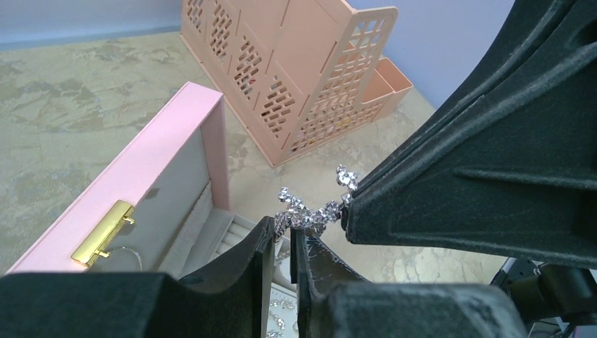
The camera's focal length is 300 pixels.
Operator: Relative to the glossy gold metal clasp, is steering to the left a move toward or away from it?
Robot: toward
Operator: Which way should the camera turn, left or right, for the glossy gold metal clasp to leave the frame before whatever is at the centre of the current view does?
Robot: right
